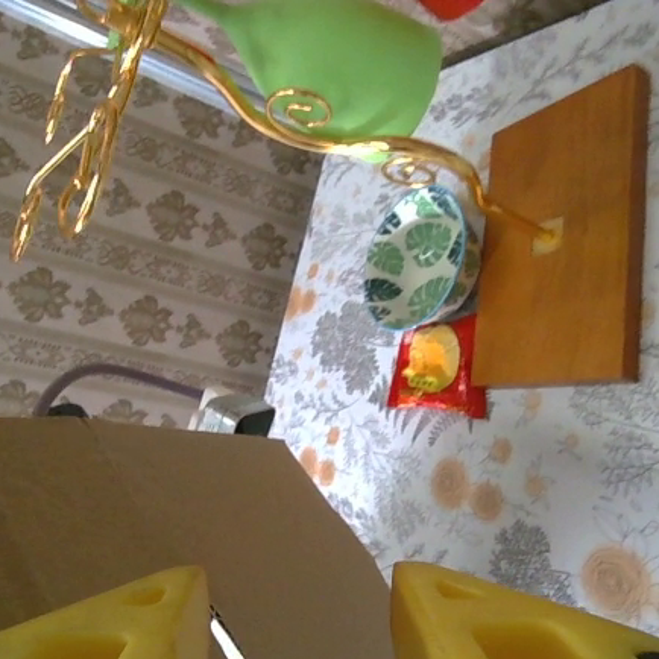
**Question:** Where's the red packet at 433,369 relative to the claw, left or right? Tell me briefly.
**Answer:** Aligning the TCP with the red packet at 433,369 requires a shift to the right.

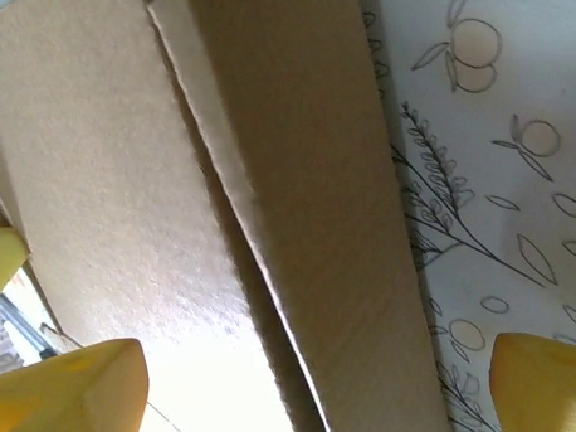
**Question:** Where's the box at 247,185 relative to the claw, left or right? Tell me briefly.
**Answer:** Aligning the TCP with the box at 247,185 requires a shift to the left.

